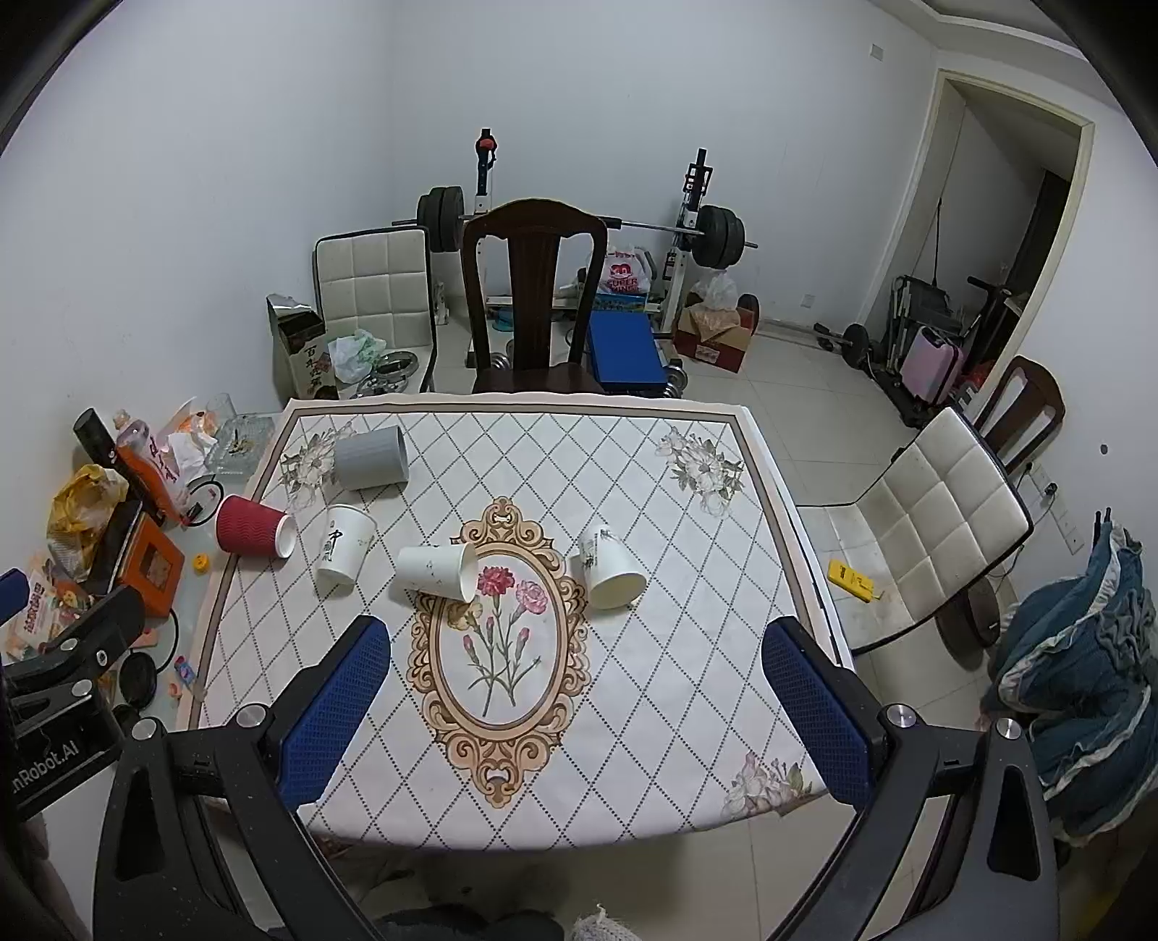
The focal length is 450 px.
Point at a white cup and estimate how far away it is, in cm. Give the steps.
Location: (436, 572)
Edges: (433, 596), (439, 545)
Apparent span = √((439 - 433)² + (596 - 545)²) = 51 px
Actual span ≈ 6.1 cm
Distance from the camera = focal length × actual span / apparent span = 450 × 6.1 / 51 = 53.8 cm
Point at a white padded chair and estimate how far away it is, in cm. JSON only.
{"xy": [920, 522], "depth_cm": 88.4}
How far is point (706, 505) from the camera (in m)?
0.675
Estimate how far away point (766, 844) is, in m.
0.839
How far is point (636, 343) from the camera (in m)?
1.858
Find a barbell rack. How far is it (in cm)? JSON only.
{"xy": [689, 203], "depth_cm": 177.4}
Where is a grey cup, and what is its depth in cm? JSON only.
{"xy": [371, 457], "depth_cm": 58.5}
